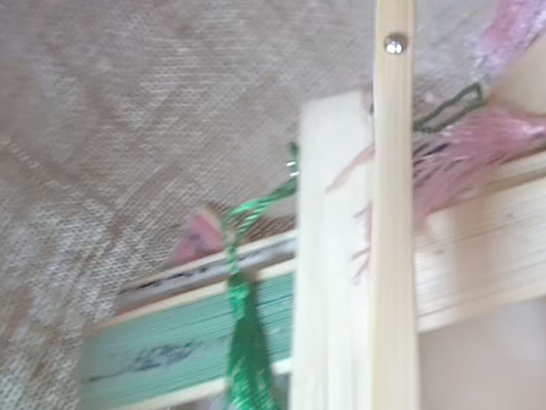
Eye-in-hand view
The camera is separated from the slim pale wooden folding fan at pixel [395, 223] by 0.089 m.
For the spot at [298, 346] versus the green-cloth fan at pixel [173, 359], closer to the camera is the spot at [298, 346].
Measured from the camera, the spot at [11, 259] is 0.218 m away.
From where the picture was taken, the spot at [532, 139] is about 0.140 m away.
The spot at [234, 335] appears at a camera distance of 0.162 m.
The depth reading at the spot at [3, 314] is 0.213 m.
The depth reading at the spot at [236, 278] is 0.171 m.
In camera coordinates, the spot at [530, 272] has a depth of 0.127 m.
